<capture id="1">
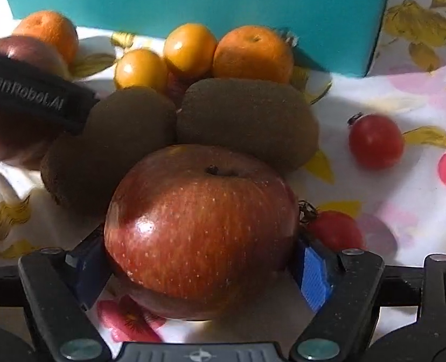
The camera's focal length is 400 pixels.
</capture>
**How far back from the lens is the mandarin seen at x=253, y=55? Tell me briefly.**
About 20.1 cm.

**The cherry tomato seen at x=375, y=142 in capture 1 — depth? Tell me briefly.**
It's about 18.5 cm away.

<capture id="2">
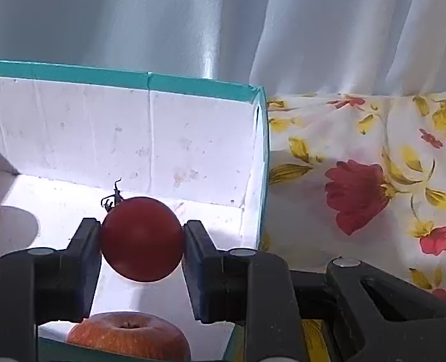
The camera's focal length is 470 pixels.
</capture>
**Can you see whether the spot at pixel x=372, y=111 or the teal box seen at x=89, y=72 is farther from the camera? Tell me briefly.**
The spot at pixel x=372, y=111.

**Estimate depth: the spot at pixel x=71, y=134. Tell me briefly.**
Approximately 34.9 cm.

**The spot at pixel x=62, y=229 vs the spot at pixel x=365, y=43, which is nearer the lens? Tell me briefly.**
I'd say the spot at pixel x=62, y=229.

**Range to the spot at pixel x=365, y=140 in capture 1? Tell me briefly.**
Its depth is about 18.8 cm.

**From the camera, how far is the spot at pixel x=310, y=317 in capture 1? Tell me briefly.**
I'd estimate 15.7 cm.

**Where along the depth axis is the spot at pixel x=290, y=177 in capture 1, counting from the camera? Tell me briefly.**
Looks like 19.6 cm.

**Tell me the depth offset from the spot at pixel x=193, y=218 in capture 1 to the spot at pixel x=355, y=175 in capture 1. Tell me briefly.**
Approximately 9.2 cm.

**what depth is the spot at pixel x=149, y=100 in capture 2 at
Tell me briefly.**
Its depth is about 32.4 cm.

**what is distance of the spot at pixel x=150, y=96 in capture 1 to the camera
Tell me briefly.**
I'd say 18.6 cm.

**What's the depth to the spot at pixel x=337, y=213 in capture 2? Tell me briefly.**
About 37.3 cm from the camera.

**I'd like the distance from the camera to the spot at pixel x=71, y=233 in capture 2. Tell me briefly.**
I'd estimate 33.7 cm.

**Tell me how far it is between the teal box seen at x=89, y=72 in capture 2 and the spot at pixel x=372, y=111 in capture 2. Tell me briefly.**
It's about 31.4 cm.

